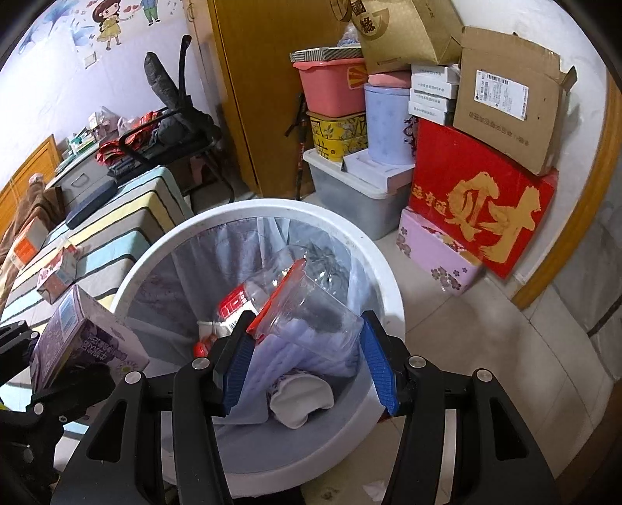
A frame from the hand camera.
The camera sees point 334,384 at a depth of 16.6 centimetres.
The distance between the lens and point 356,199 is 77.6 centimetres.
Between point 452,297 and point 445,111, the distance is 55.8 centimetres.
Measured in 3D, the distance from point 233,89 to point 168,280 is 72.8 centimetres.
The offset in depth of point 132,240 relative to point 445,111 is -16.2 centimetres.
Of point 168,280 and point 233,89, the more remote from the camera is point 233,89.
